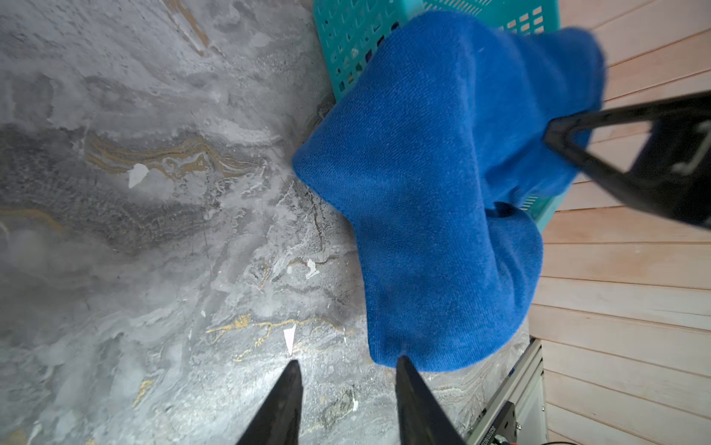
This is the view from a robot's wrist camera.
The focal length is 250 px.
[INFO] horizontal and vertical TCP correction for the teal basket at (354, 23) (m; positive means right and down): 0.007, -0.128
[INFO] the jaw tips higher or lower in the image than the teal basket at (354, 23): lower
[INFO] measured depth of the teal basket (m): 0.165
